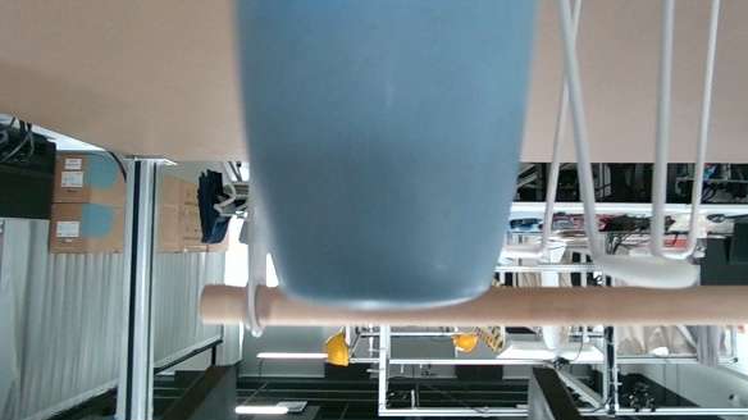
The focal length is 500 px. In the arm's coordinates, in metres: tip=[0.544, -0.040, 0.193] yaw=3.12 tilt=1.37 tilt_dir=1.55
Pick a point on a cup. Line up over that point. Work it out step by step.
Cup: at (384, 88)
Spot straight below the gripper: (384, 322)
Offset right in the image ≈ 0.002 m
Offset up in the image ≈ 0.058 m
Image right, in the arm's axes = (cos(yaw), sin(yaw)) = (cos(3.12), sin(3.12)) = (-1.000, 0.022)
Image up, in the arm's axes = (-sin(yaw), cos(yaw)) = (-0.022, -1.000)
Move = offset right × image right + offset up × image up = 0.002 × (-1.000, 0.022) + 0.058 × (-0.022, -1.000) = (-0.003, -0.058) m
New position = tip + move = (0.544, -0.040) + (-0.003, -0.058) = (0.541, -0.098) m
Length of the move = √((-0.003)² + (-0.058)²) = 0.058 m
Lined up before the move (within 0.02 m)? 0.058 ≥ 0.02, so no
